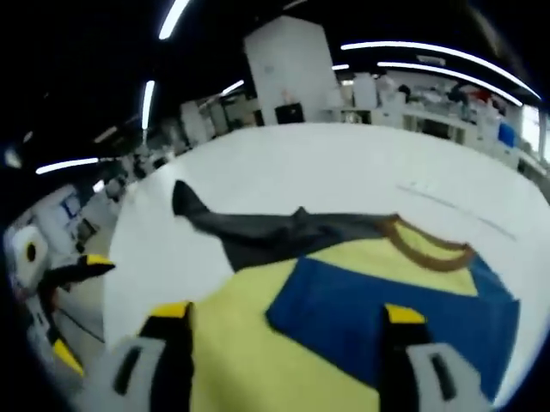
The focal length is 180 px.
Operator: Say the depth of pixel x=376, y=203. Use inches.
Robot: Approximately 10.5 inches.
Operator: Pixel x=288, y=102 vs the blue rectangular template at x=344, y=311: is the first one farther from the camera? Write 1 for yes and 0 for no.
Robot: 1
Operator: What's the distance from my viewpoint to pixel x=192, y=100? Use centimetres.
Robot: Its depth is about 383.7 centimetres.
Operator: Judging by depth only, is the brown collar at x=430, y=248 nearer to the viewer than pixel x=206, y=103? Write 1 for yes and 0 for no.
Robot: 1
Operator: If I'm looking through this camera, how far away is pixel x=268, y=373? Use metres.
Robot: Somewhere near 0.114 metres.
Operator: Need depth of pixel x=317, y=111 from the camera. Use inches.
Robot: It's roughly 94.2 inches from the lens.
